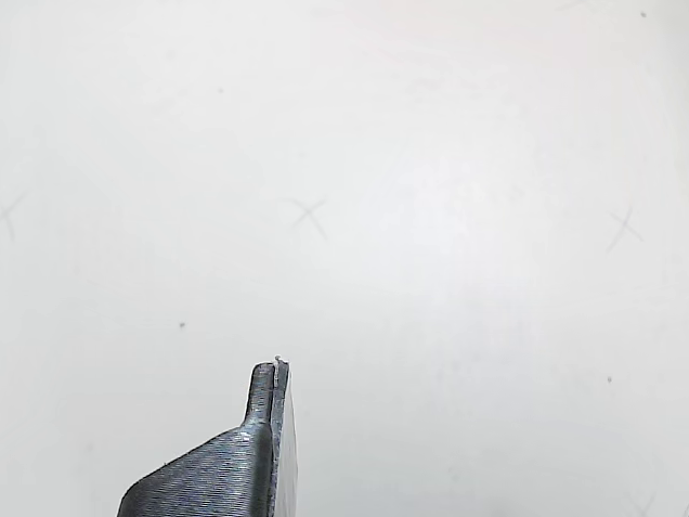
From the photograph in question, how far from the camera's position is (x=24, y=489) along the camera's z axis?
0.579ft

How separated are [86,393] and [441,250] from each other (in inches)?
4.19

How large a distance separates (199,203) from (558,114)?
4.53 inches

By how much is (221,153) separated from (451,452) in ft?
0.353

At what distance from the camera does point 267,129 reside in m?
0.220

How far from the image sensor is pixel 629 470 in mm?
185

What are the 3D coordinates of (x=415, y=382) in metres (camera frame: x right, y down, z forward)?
(0.018, 0.032, 0.194)

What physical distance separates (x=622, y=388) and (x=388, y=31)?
5.32 inches

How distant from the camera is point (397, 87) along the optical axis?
0.228 metres

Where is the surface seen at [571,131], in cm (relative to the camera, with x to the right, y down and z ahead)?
(7.2, -4.0, 22.5)

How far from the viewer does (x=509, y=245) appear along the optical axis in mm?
209

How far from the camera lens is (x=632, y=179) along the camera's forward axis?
0.721 ft

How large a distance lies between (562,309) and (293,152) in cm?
9.0

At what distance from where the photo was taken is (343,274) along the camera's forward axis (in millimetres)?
204

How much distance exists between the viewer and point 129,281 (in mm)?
201

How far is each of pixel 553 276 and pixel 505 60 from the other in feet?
0.252

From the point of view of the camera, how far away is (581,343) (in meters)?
0.199

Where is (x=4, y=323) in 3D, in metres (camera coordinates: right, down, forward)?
(-0.099, 0.019, 0.194)
